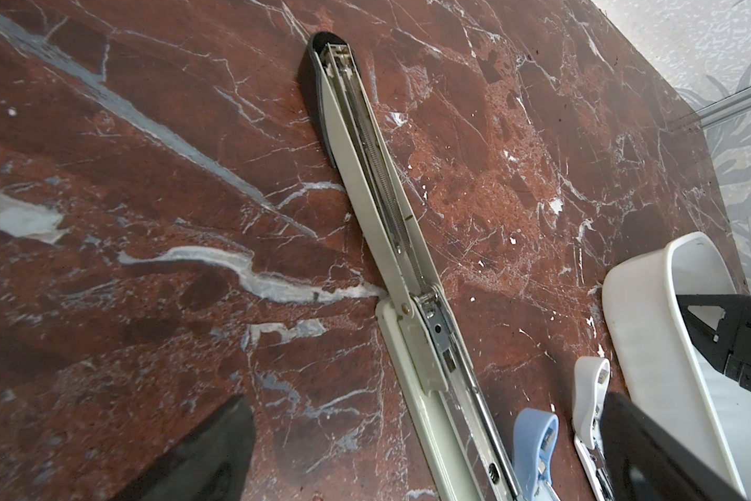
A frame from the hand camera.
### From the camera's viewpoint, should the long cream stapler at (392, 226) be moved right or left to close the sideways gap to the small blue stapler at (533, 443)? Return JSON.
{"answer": "right"}

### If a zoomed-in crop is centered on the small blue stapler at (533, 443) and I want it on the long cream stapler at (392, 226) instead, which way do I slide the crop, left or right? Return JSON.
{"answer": "left"}

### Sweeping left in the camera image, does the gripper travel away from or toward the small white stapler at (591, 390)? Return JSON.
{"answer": "away from"}

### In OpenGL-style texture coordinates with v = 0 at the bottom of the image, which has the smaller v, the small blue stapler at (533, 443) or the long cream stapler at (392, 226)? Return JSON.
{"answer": "the small blue stapler"}

